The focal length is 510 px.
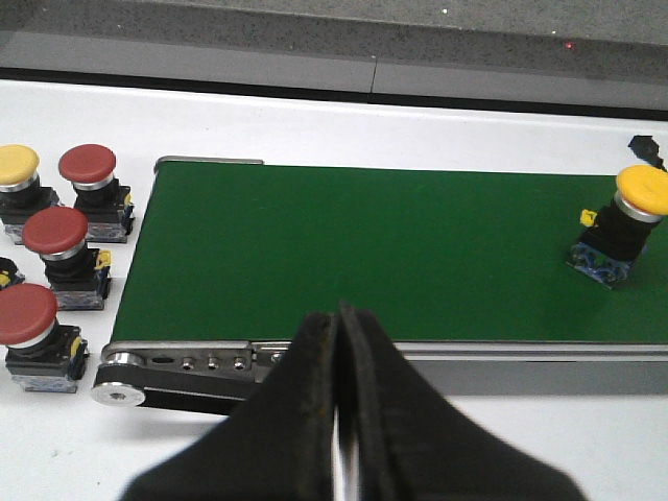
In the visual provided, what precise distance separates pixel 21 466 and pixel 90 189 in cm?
17.9

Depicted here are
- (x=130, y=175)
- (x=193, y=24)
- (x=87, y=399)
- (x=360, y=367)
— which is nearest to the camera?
(x=360, y=367)

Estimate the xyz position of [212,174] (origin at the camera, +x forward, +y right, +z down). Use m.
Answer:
(0.374, -0.090, -0.038)

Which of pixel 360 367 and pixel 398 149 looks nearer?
pixel 360 367

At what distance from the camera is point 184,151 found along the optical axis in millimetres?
489

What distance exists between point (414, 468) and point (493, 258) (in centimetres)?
30.5

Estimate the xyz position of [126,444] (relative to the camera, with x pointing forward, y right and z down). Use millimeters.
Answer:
(313, -126, 131)

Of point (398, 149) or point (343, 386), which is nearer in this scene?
point (343, 386)

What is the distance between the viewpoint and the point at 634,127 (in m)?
0.58

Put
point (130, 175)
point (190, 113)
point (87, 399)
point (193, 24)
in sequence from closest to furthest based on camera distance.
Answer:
1. point (87, 399)
2. point (130, 175)
3. point (193, 24)
4. point (190, 113)

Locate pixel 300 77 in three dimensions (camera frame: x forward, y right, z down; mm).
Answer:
(549, -37, -160)

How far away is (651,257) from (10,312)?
15.90 inches

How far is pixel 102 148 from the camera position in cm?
37.2

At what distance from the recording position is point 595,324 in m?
0.32

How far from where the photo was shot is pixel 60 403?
32.6 centimetres

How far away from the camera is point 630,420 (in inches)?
13.77

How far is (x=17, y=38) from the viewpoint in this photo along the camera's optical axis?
511mm

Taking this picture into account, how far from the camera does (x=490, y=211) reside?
14.75 inches

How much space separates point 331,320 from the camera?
0.11 metres

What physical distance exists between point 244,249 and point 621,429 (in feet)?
0.91

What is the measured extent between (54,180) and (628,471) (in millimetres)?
489

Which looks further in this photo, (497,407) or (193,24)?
(193,24)

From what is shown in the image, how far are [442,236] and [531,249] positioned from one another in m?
0.06
